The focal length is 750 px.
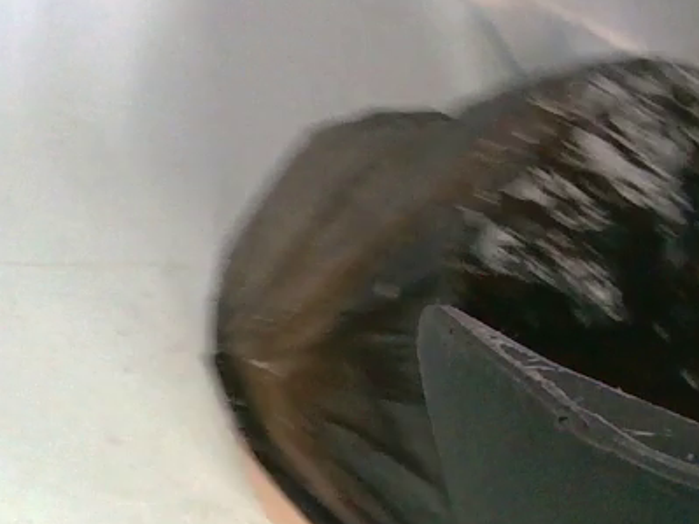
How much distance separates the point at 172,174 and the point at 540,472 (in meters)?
0.398

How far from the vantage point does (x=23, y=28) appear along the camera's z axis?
44.2 centimetres

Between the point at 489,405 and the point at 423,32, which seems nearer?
the point at 489,405

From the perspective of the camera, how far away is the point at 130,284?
439mm

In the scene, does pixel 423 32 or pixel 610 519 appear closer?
pixel 610 519

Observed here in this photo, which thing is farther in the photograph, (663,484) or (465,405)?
(465,405)

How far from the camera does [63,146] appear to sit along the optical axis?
43.8 cm

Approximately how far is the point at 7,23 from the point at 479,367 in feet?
1.395

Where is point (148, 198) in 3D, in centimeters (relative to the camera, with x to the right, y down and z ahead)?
(-12.6, -3.9, 45.7)

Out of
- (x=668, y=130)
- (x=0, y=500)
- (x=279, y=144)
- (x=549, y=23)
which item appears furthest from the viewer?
(x=549, y=23)

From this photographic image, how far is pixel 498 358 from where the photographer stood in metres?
0.118

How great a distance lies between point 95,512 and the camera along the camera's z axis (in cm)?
40.2

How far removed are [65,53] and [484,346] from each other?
411 mm

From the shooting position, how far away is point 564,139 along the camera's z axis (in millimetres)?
310

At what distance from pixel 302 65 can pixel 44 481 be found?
1.057 ft

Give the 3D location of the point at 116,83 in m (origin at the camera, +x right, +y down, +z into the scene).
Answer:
(-0.150, -0.115, 0.463)

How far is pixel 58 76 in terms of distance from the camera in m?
0.446

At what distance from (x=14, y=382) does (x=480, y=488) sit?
34.3cm

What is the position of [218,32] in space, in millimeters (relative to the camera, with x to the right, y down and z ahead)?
(-91, -158, 506)

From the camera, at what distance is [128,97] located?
46.5 centimetres

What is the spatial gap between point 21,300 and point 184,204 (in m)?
0.118

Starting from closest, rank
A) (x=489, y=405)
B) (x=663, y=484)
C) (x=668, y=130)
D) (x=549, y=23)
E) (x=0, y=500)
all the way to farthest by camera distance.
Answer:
(x=663, y=484) < (x=489, y=405) < (x=668, y=130) < (x=0, y=500) < (x=549, y=23)

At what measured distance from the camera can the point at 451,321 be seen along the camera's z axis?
0.456 ft
